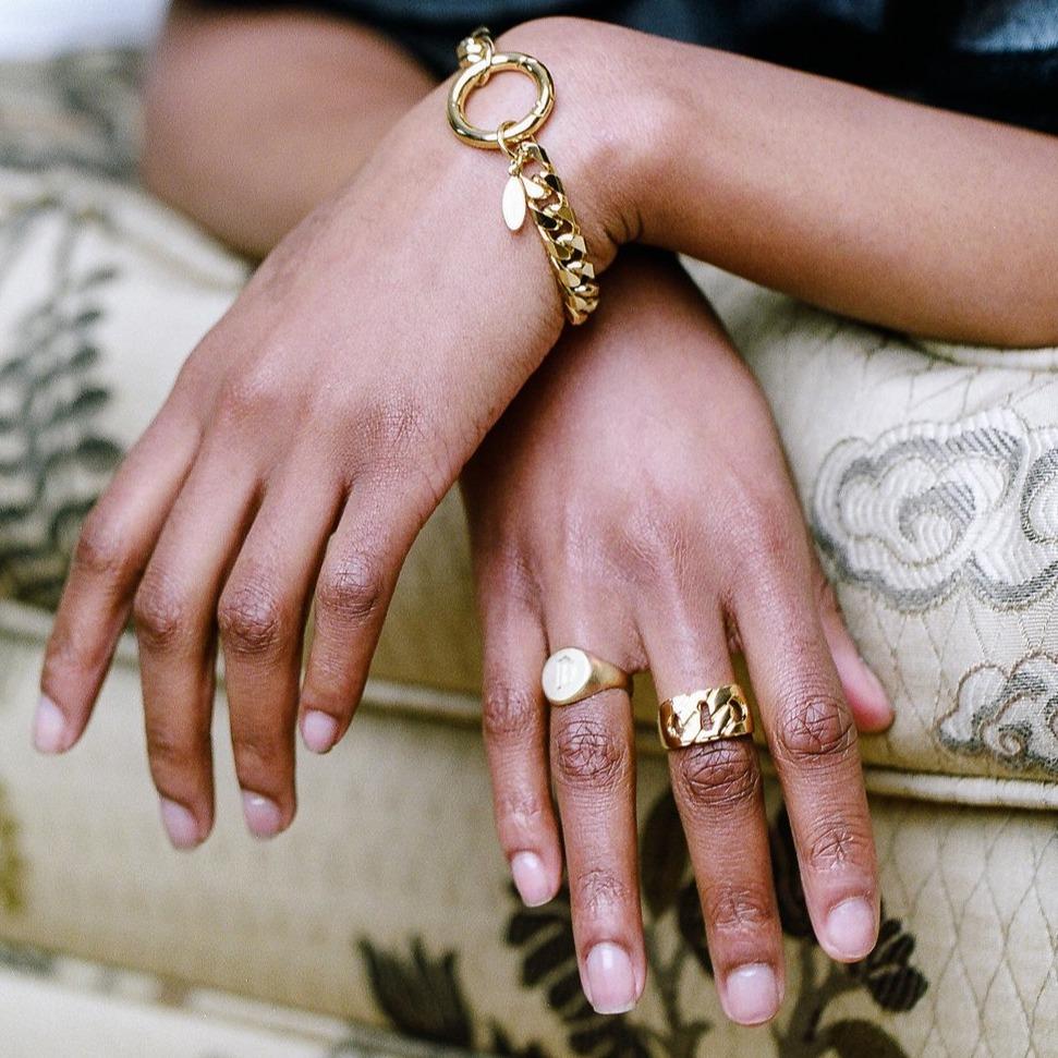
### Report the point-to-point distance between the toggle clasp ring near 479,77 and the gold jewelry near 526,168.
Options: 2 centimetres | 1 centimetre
2 centimetres

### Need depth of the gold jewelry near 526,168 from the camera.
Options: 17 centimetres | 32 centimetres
32 centimetres

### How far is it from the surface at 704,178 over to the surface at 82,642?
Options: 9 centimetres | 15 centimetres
15 centimetres

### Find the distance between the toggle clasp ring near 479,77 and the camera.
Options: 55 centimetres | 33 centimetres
33 centimetres

